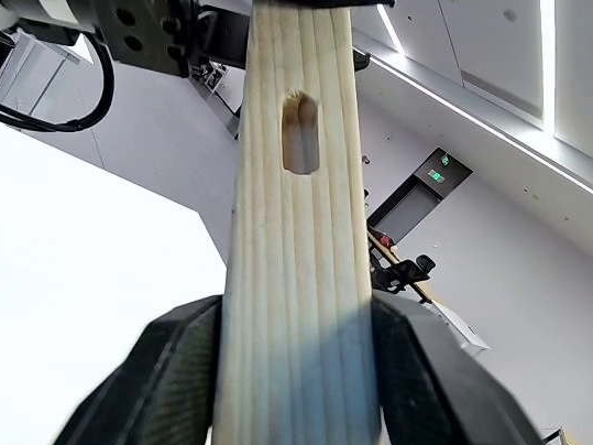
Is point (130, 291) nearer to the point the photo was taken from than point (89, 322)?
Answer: No.
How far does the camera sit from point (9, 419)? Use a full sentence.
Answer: Along the camera's viewing axis, point (9, 419) is 0.279 metres out.
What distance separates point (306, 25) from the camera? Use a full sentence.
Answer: From the viewpoint of this photo, point (306, 25) is 0.132 metres away.
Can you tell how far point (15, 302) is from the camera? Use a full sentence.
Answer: Point (15, 302) has a depth from the camera of 0.377 metres.
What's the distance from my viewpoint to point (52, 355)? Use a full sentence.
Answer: The depth of point (52, 355) is 0.352 metres.
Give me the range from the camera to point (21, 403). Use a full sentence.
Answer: Relative to the camera, point (21, 403) sits at a depth of 0.296 metres.
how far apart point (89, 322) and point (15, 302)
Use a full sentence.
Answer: In the real scene, point (89, 322) and point (15, 302) are separated by 0.078 metres, point to point.
